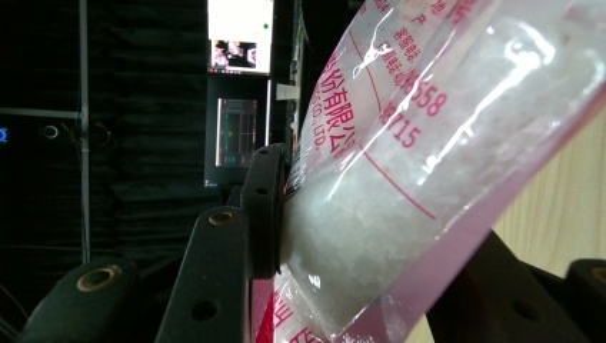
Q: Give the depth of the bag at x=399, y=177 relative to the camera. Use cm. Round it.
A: 6cm or so.
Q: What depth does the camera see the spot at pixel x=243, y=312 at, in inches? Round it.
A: Around 2in.
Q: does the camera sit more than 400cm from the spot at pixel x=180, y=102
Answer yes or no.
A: no
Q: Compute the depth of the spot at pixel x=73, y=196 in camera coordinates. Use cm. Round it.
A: It's 213cm away.
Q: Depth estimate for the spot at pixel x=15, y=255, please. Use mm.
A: Approximately 2180mm.
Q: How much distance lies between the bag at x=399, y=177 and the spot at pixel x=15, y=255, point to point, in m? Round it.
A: Straight line: 3.01m.
